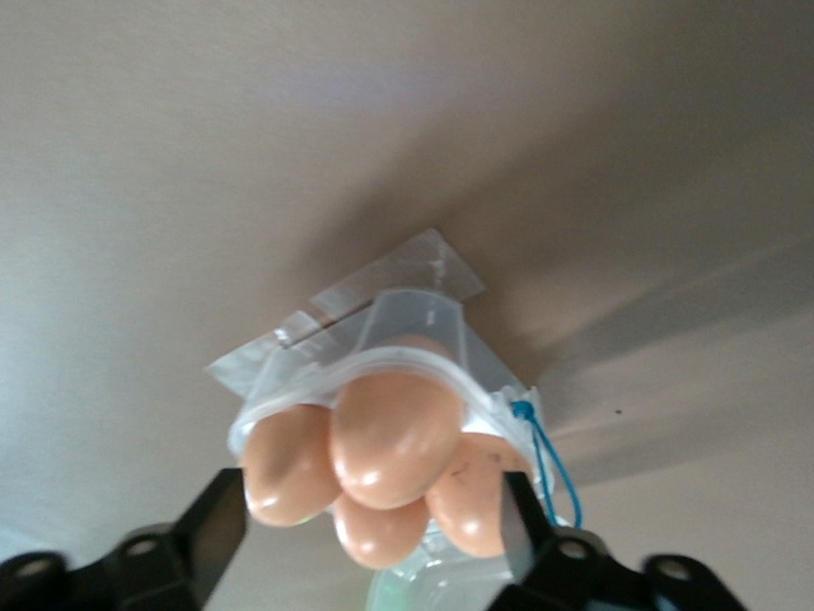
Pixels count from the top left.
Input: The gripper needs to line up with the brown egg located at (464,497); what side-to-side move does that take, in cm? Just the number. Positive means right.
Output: +3.0
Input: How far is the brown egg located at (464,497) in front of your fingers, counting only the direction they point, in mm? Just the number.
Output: 5
